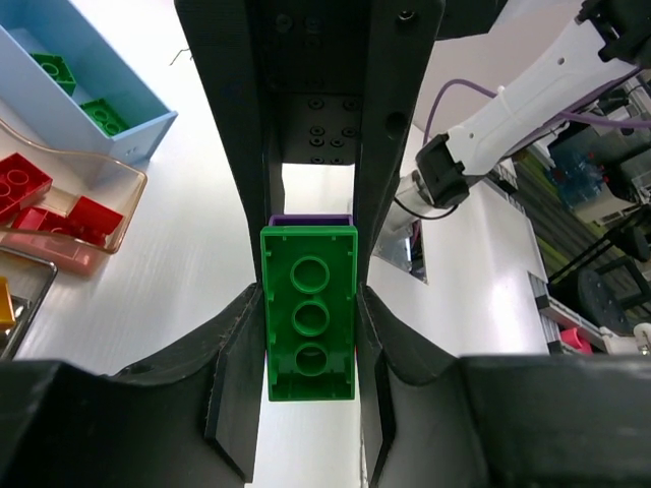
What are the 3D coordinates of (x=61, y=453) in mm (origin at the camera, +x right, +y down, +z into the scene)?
(-26, 21, 39)

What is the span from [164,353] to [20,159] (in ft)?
1.027

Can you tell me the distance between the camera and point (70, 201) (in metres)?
0.337

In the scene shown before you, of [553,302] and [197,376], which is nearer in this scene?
[197,376]

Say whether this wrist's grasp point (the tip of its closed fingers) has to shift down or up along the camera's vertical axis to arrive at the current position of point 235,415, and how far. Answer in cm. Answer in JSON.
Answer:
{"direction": "down", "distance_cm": 2.1}

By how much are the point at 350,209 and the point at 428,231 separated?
0.626 feet

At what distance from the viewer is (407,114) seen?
0.143m

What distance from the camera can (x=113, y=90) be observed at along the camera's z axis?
1.237 feet

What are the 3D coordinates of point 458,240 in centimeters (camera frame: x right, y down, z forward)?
(24.9, -0.8, 77.0)

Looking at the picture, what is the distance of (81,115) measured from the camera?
1.008ft

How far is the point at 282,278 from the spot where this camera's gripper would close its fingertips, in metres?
0.018

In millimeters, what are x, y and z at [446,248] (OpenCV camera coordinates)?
(212, 7, 725)

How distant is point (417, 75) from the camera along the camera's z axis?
0.442ft

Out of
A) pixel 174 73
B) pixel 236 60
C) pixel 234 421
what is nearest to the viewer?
pixel 234 421

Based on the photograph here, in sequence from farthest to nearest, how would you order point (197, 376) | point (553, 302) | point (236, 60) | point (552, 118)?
point (553, 302)
point (552, 118)
point (236, 60)
point (197, 376)

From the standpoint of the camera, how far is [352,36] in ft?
0.462

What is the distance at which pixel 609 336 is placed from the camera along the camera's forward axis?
1.010 metres

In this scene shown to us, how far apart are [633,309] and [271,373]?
2087 millimetres

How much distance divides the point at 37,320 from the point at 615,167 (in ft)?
17.150

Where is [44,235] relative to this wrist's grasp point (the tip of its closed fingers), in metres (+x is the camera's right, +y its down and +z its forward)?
(-0.201, -0.025, 0.139)

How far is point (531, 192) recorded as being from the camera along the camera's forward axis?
3.866 m

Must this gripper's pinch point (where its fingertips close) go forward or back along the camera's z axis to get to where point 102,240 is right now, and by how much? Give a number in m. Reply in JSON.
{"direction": "forward", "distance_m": 0.159}

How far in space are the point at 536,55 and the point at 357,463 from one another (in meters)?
0.740

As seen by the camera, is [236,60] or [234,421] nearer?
[234,421]

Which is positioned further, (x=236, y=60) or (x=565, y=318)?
(x=565, y=318)

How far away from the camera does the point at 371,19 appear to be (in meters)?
0.123

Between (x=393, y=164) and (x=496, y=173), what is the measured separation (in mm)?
1073
